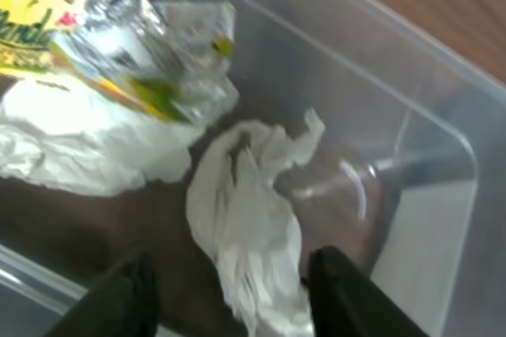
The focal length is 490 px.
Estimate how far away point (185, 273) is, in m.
0.217
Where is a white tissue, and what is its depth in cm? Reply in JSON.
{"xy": [244, 224], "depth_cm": 20.0}
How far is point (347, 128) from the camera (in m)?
0.240
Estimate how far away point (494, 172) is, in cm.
19.3
